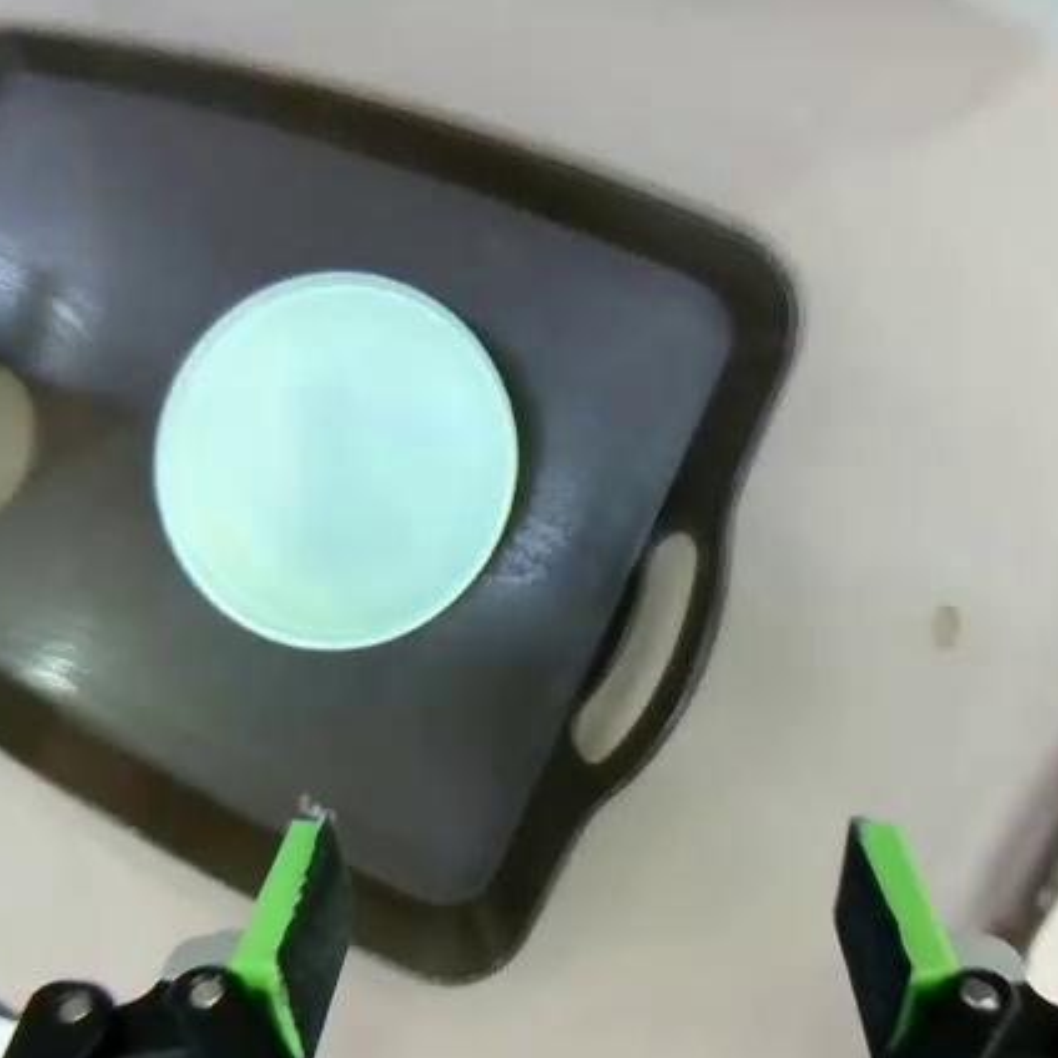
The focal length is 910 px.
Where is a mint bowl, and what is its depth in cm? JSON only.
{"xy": [335, 457], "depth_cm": 26.9}
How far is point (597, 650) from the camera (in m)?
0.317
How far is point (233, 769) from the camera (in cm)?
33.2
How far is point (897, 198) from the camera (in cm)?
29.5
